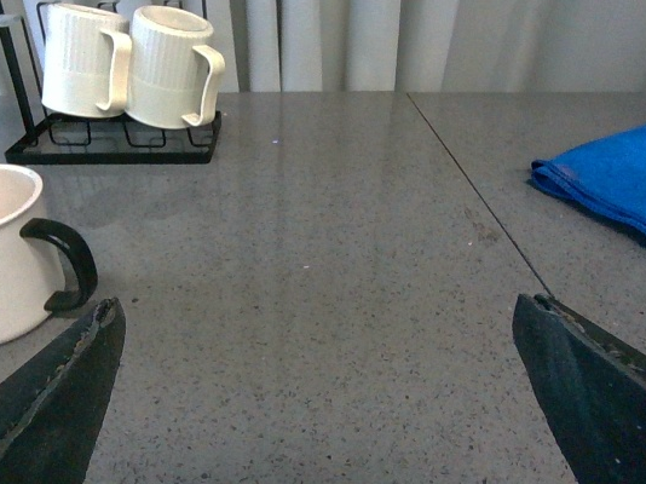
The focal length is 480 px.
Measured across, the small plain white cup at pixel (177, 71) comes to 0.087 m.
